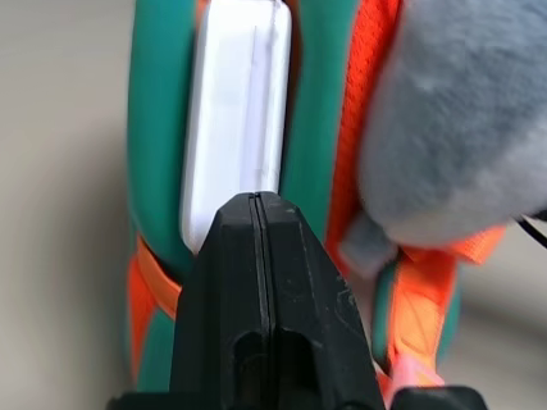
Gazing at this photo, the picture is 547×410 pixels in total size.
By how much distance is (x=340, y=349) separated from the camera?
7.6 centimetres

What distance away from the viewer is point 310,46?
158mm

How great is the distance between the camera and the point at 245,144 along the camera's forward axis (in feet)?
0.52

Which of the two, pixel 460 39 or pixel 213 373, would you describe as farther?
pixel 460 39

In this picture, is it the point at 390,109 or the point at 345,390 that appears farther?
the point at 390,109

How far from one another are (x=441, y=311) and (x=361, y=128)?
90mm

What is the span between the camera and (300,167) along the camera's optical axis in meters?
0.16

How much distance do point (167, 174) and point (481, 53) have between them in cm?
10.0

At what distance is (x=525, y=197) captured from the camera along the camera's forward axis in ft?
0.48

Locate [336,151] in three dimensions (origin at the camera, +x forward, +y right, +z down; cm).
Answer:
(16.7, 2.0, -1.7)

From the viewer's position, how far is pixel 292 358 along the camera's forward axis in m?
0.08

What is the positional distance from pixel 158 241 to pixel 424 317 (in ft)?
0.36

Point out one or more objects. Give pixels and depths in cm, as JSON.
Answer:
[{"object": "white pencil case", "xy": [240, 113], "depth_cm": 15.7}]

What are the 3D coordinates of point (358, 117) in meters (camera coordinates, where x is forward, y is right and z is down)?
(0.170, 0.028, -0.029)

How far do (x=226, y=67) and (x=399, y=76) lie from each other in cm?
5.3

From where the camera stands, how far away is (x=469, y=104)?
143mm

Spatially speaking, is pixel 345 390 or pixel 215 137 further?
pixel 215 137

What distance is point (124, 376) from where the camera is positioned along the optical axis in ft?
0.86
